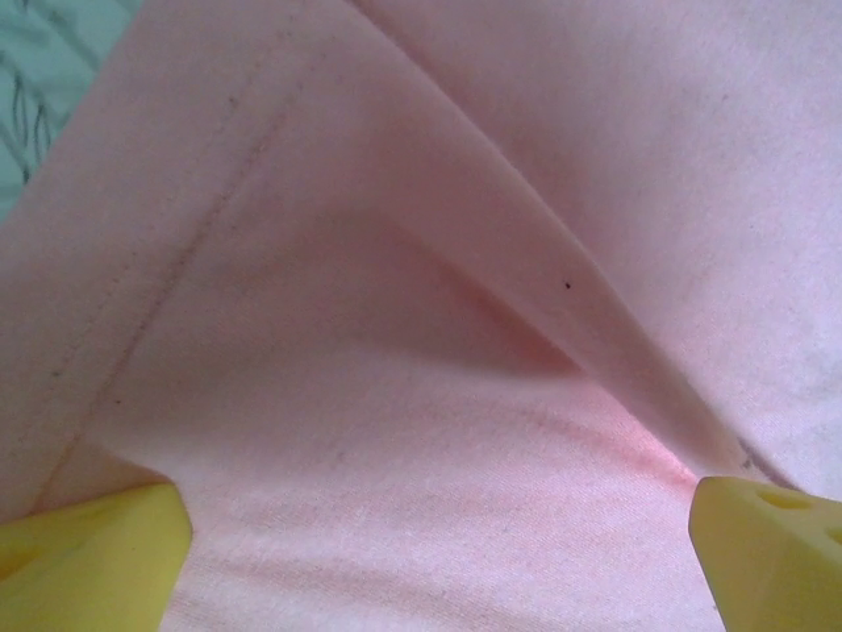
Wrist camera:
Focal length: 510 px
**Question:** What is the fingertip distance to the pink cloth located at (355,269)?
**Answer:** Roughly 0.046 metres

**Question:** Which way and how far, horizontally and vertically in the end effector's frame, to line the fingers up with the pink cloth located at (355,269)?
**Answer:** 0.015 metres to the left, 0.037 metres up

